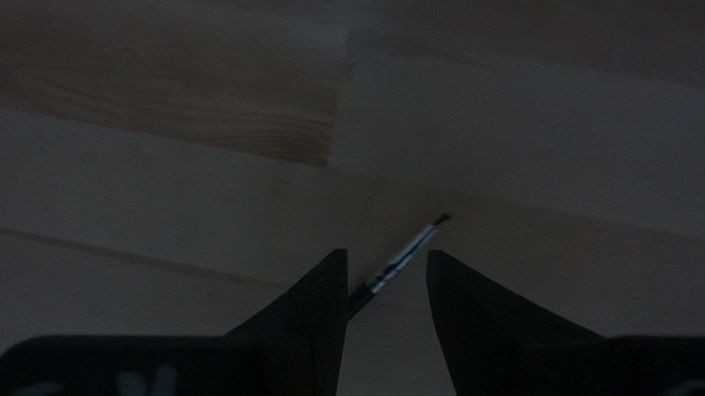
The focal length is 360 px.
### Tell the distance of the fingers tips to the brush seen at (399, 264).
1.4 centimeters

